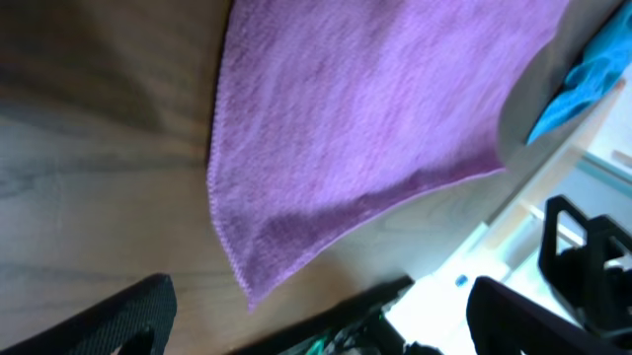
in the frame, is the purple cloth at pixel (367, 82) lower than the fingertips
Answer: No.
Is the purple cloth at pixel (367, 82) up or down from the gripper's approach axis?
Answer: The gripper should go up.
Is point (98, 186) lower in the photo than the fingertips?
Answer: No.
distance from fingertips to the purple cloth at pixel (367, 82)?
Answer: 11.3 cm away.
